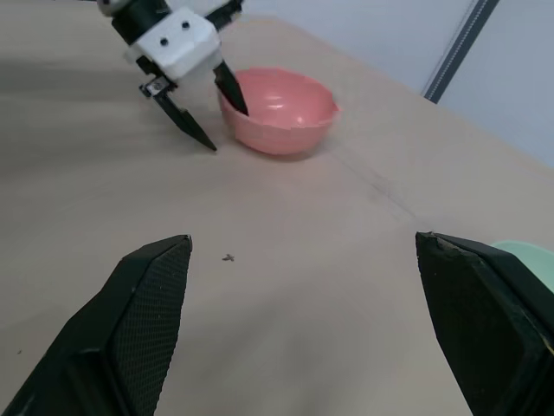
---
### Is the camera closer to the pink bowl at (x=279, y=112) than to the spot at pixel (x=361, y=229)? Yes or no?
No.

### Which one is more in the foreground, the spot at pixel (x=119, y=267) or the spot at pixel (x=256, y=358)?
spot at pixel (x=119, y=267)

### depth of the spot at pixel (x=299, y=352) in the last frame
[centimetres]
21.6

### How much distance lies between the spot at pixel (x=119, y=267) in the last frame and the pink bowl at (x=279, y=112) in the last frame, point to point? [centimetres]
37.1

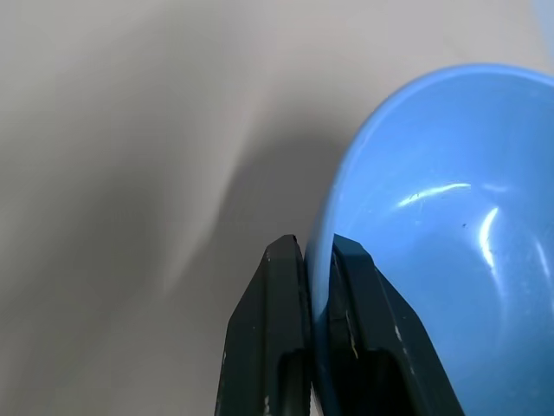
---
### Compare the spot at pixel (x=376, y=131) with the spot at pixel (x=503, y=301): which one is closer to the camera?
spot at pixel (x=376, y=131)

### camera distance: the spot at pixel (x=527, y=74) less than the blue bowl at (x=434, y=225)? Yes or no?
Yes.

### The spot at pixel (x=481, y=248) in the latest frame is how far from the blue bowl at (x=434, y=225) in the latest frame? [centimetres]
2.4

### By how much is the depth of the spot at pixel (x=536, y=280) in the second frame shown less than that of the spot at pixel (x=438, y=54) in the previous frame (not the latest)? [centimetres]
75.5

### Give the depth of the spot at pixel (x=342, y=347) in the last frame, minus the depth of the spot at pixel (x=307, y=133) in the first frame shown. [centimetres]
-28.5

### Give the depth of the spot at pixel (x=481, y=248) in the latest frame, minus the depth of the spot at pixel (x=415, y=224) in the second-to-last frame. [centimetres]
-21.5

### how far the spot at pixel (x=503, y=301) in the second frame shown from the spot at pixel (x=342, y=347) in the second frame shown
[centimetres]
10.9

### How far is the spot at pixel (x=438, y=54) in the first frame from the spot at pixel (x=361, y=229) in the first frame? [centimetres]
79.5

